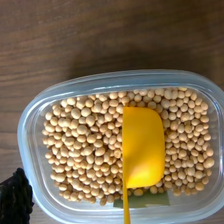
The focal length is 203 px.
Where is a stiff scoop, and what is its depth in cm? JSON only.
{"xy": [143, 146], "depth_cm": 14.8}
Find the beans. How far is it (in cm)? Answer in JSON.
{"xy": [82, 143], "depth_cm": 16.5}
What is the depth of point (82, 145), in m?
0.165
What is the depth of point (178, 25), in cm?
19.5
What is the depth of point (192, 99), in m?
0.157
